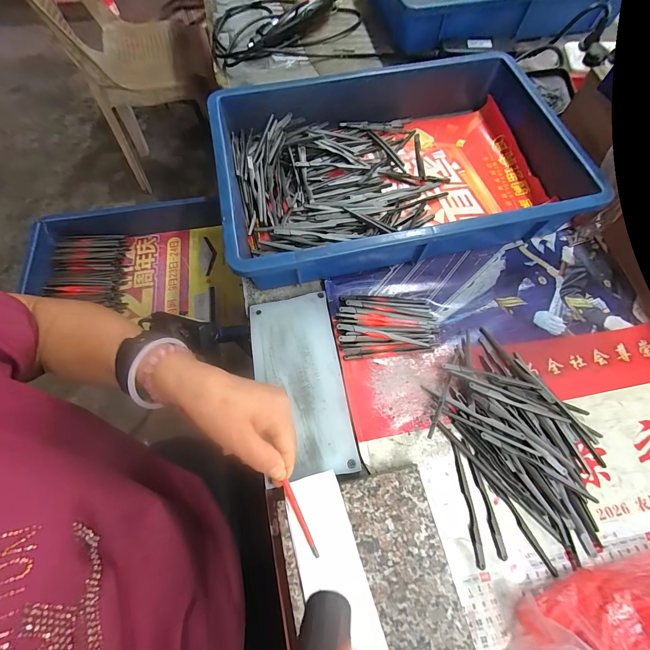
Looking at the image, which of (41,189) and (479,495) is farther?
(41,189)

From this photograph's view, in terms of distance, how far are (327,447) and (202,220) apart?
517 millimetres

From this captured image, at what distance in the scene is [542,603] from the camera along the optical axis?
0.257 meters

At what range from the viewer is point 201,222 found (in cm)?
62.2

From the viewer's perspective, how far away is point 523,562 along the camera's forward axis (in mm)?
278

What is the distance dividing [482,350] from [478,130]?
364 mm

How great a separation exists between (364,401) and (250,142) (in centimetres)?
39.4

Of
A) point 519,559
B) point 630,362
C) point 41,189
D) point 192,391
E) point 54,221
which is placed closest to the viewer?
point 192,391

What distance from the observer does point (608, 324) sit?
36.3 centimetres

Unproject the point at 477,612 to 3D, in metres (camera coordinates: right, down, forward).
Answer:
(0.132, 0.248, 0.266)

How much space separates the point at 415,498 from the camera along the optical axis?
0.277 meters

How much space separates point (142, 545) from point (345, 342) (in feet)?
0.828

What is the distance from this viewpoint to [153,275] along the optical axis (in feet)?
1.959

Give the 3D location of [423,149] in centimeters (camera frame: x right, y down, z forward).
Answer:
(14.9, -26.5, 46.4)

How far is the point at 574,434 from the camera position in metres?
0.318

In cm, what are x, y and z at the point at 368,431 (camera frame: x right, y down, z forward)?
(4.5, 11.1, 31.8)

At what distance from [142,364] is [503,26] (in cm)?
76.7

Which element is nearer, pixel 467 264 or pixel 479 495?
pixel 479 495

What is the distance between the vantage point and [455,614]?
0.807ft

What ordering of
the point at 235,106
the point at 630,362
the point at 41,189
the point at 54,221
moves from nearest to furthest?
the point at 630,362, the point at 235,106, the point at 54,221, the point at 41,189

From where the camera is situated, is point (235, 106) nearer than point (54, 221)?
Yes

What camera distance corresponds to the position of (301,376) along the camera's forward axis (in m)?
0.334

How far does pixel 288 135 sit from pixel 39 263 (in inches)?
20.11
